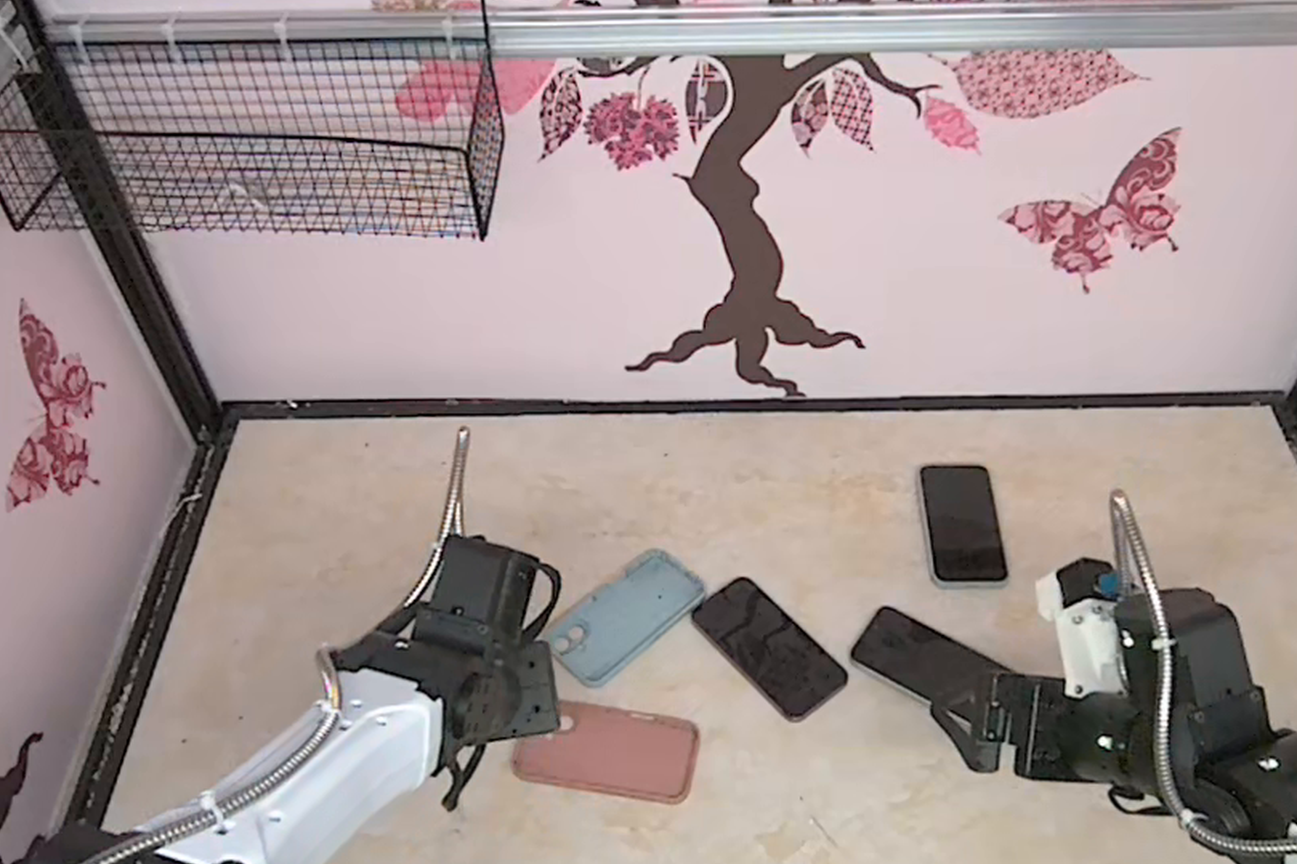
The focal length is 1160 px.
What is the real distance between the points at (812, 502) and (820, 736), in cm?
26.1
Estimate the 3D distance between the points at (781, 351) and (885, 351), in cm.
11.2
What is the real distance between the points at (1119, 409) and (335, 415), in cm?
84.2
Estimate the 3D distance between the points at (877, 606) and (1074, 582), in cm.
31.0
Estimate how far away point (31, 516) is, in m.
0.971
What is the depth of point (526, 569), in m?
0.748
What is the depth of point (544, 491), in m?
1.167
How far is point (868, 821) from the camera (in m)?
0.941
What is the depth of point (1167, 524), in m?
1.143
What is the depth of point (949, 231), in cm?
114.1
